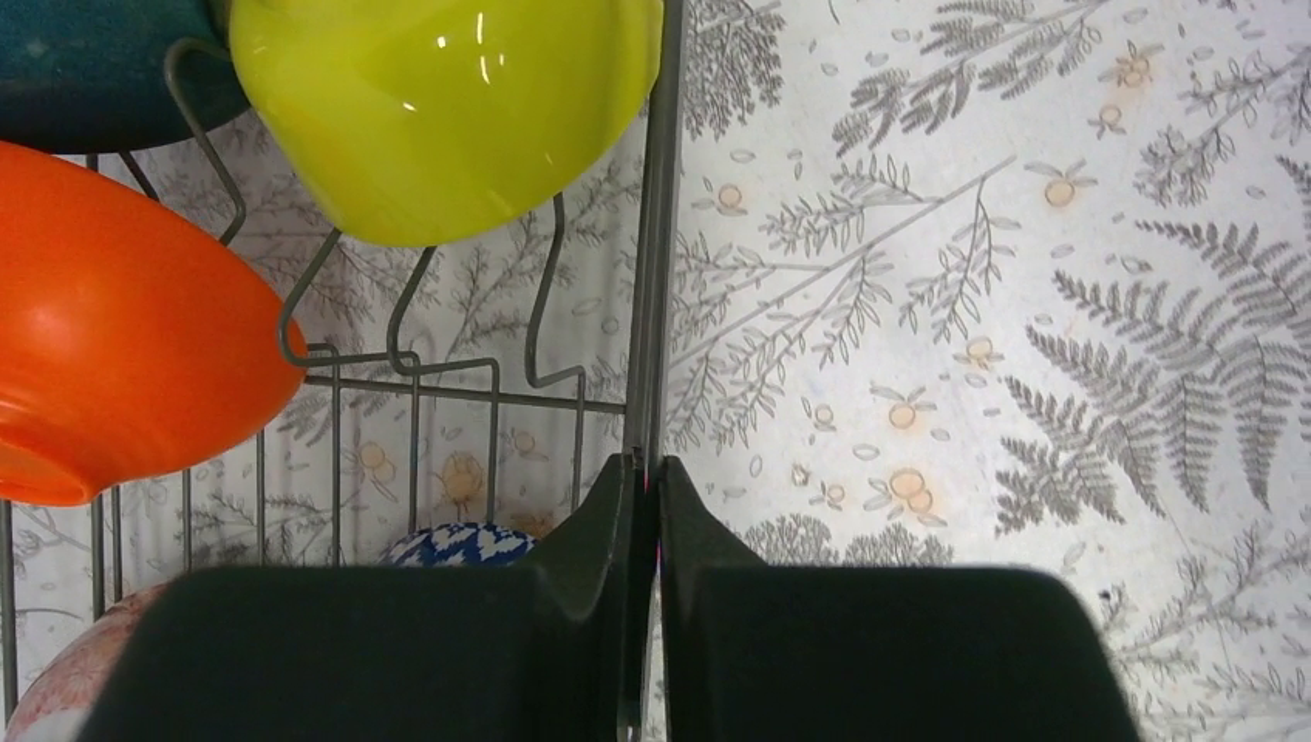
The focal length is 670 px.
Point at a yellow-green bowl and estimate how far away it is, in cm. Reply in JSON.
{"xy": [444, 107], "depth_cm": 14.0}
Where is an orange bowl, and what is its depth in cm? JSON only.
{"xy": [147, 377], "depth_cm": 17.7}
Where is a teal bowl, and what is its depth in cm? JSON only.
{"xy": [88, 104], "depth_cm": 17.7}
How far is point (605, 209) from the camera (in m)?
0.239
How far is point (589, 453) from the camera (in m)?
0.248
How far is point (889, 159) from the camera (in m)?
0.223
